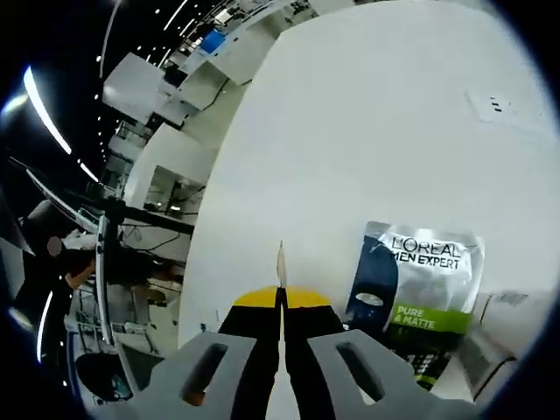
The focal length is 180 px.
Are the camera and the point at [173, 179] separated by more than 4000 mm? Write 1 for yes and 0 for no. 0
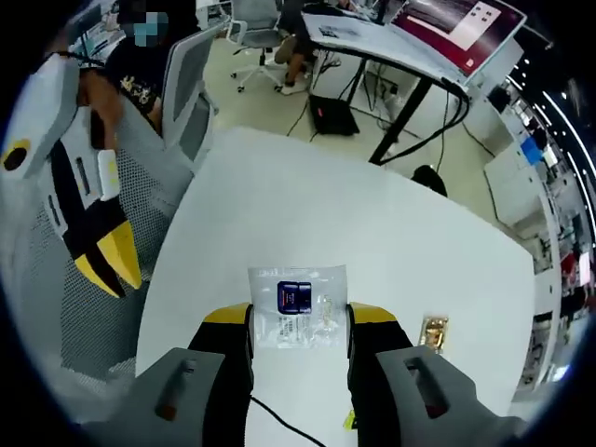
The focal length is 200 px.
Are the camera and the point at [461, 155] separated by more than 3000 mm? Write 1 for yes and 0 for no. 0
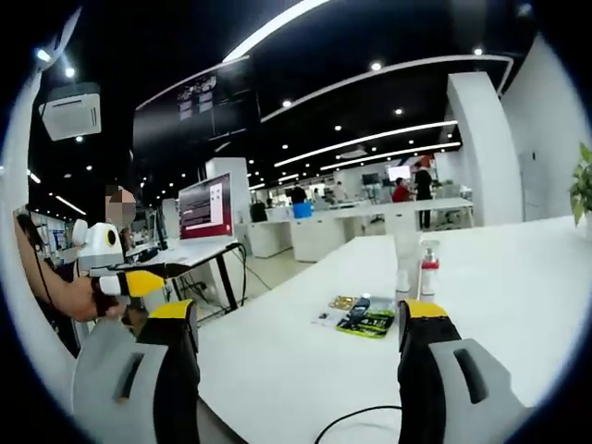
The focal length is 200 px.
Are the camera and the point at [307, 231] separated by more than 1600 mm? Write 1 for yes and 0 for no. 1
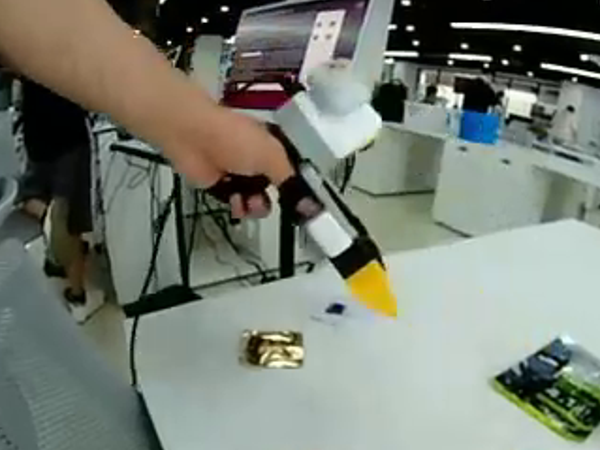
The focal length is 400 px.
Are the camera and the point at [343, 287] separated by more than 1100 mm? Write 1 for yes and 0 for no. 0
